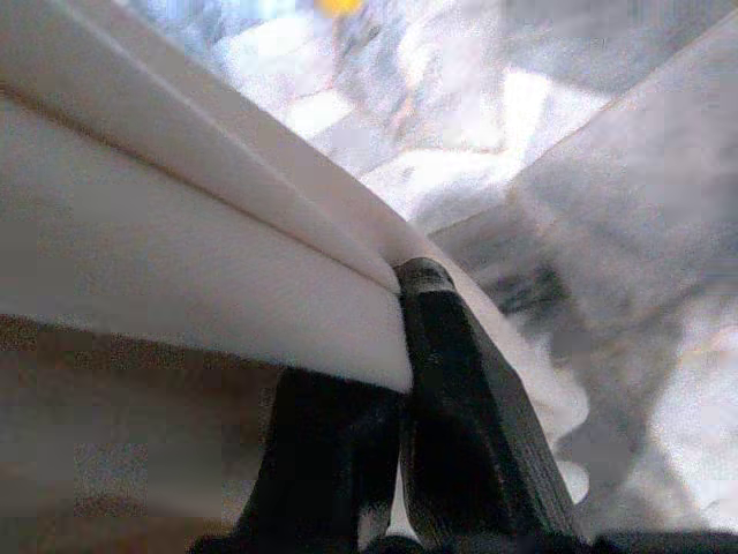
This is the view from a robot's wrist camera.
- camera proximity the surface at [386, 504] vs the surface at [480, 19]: the surface at [386, 504]
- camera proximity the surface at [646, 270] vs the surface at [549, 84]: the surface at [646, 270]
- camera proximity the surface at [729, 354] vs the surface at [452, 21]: the surface at [729, 354]
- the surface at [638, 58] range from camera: 646 millimeters
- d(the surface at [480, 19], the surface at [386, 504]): 853 millimeters
